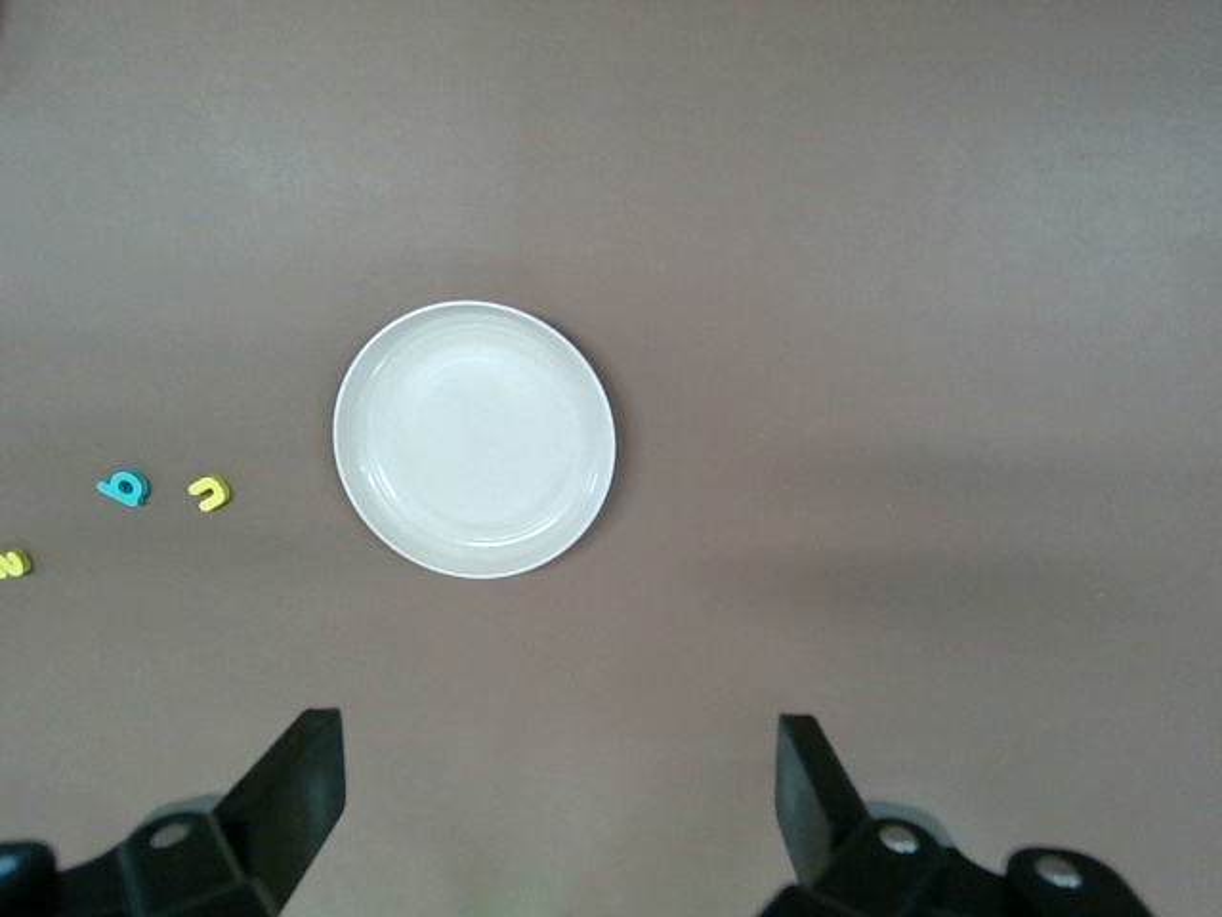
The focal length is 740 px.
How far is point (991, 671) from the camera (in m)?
0.574
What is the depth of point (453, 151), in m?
0.498
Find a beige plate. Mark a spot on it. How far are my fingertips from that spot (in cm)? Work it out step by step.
Where the fingertips would meet: pixel (567, 730), depth ≈ 16.4 cm
Beige plate: pixel (474, 436), depth ≈ 53.8 cm
Ahead = object depth − fingertip depth = 53.8 − 16.4 = 37.4 cm
Right of the fingertips ≈ -9.2 cm
Down from the fingertips ≈ -7.8 cm
Total distance = √(ahead² + right² + down²) = √(37.4² + (-9.2)² + (-7.8)²) = 39.3 cm
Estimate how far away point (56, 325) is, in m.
0.533
